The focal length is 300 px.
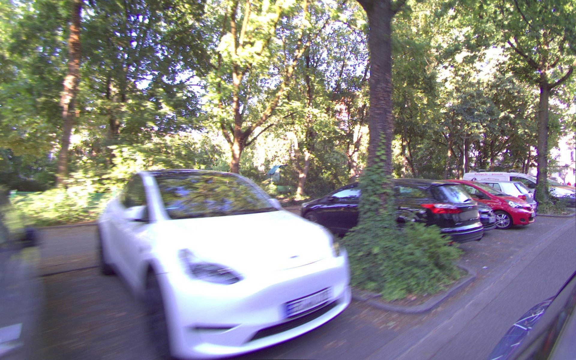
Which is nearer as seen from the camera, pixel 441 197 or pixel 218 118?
pixel 441 197

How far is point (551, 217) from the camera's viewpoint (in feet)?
35.6

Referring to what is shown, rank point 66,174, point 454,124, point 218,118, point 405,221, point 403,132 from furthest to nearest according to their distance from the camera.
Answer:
point 454,124
point 403,132
point 218,118
point 66,174
point 405,221

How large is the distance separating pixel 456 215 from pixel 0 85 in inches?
775

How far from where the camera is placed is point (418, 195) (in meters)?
5.80

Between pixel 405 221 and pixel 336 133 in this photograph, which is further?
pixel 336 133

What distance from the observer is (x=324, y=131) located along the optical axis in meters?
17.4

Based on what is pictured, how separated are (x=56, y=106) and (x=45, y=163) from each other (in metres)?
3.54

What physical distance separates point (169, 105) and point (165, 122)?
274cm

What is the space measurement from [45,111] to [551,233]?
18.5 metres

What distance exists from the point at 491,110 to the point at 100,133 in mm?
28683

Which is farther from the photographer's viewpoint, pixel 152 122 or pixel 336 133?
pixel 336 133

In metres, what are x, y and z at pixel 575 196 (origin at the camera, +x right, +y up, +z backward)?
(12.94, -0.84, -13.24)

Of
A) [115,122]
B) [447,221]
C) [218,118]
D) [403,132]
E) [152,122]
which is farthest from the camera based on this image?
[403,132]

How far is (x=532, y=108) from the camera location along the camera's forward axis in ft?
76.9

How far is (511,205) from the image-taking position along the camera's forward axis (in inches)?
349

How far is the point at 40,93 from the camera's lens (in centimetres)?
1241

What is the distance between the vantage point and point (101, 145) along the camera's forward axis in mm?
12219

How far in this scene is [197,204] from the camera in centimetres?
469

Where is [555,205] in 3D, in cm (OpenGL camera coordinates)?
(1123, -116, -1233)

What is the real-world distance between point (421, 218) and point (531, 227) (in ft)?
19.5

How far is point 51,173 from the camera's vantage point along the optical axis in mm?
11433

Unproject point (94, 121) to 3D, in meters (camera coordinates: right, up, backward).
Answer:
(-14.82, 4.18, -23.27)
